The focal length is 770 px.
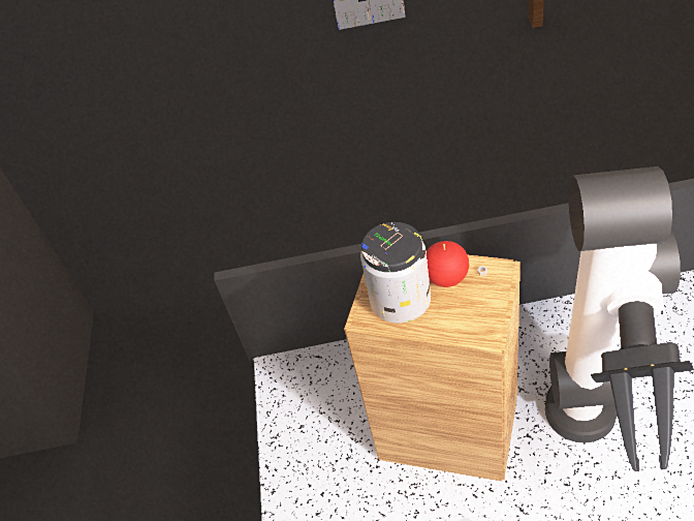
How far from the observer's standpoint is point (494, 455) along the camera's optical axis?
1247 mm

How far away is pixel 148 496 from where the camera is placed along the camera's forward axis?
86.82 inches

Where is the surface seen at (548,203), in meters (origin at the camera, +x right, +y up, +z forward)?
(0.725, 0.206, 2.724)

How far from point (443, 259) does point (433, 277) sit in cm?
3.1

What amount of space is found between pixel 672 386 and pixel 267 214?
210.9cm

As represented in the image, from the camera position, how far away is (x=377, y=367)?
3.737 ft

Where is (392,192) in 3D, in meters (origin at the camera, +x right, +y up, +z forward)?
(0.173, 0.254, 2.882)

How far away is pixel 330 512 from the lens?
132.4 centimetres

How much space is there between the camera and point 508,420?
1247 millimetres

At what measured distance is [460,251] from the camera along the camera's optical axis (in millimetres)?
1081

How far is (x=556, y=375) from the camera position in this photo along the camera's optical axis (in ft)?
4.160

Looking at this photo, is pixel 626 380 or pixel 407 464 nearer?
pixel 626 380

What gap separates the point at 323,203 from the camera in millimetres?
2901

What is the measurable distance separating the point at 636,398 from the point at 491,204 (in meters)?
1.465

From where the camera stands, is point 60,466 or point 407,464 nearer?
point 407,464

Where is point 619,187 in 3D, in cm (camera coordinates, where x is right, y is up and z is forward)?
(32.6, 8.7, 90.3)

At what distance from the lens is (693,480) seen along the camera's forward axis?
125.6 centimetres

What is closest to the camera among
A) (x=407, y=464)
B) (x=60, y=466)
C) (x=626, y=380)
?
(x=626, y=380)

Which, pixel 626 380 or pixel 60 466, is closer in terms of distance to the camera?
pixel 626 380

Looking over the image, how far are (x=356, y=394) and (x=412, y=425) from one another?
246 mm

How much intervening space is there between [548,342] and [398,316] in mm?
532

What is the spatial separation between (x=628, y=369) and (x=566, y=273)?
537 millimetres

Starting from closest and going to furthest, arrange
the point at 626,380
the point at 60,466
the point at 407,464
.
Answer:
the point at 626,380 < the point at 407,464 < the point at 60,466
